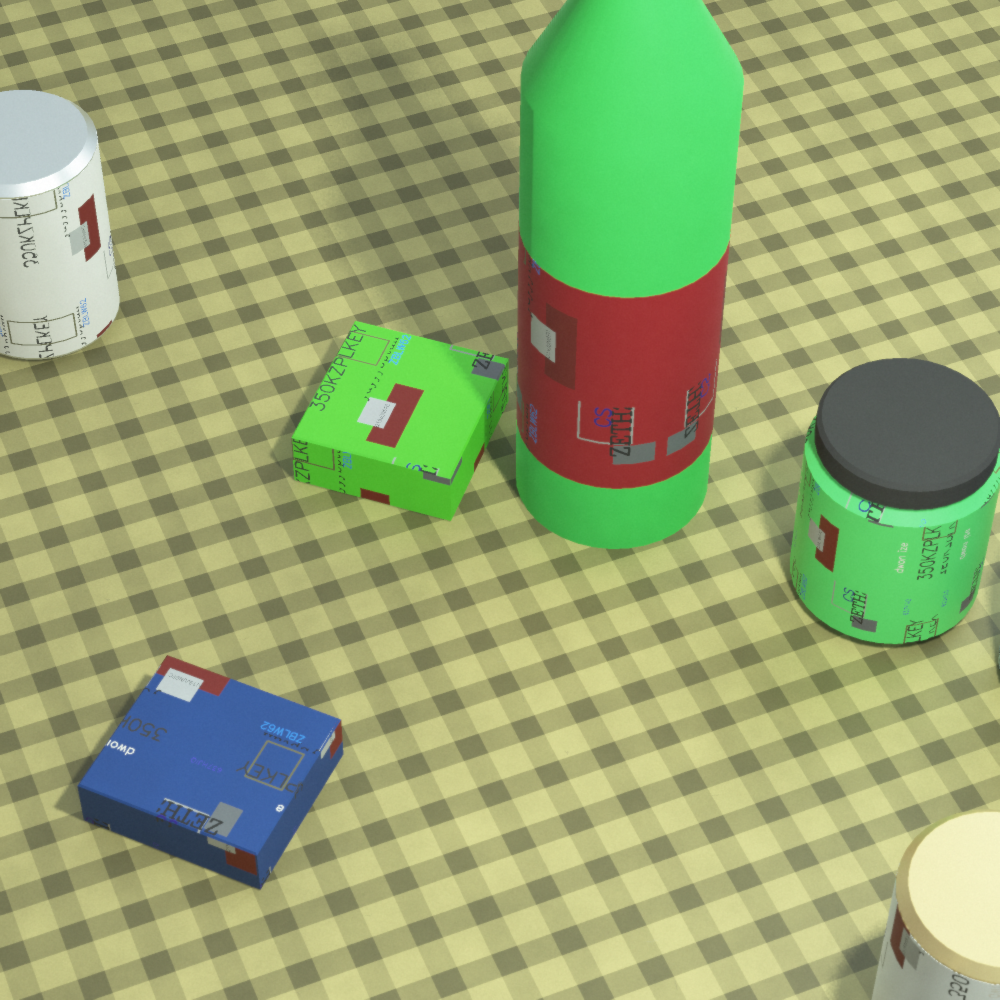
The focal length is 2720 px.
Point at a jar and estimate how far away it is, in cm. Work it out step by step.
Location: (896, 500)
Edge pixels: (879, 642), (915, 359)
Size in the image = sqrt((915 - 879)**2 + (642 - 359)**2) = 285 px
Actual size ~ 12.3 cm
Distance = focal length * actual size / size in the image = 2720 * 12.3 / 285 = 117.4 cm
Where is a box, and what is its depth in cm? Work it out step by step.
Location: (212, 771)
Edge pixels: (115, 731), (309, 808)
Size in the image = sqrt((309 - 115)**2 + (808 - 731)**2) = 209 px
Actual size ~ 8.5 cm
Distance = focal length * actual size / size in the image = 2720 * 8.5 / 209 = 110.6 cm
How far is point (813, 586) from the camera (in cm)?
117.0
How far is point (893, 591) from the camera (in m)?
1.14
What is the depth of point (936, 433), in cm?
112.1
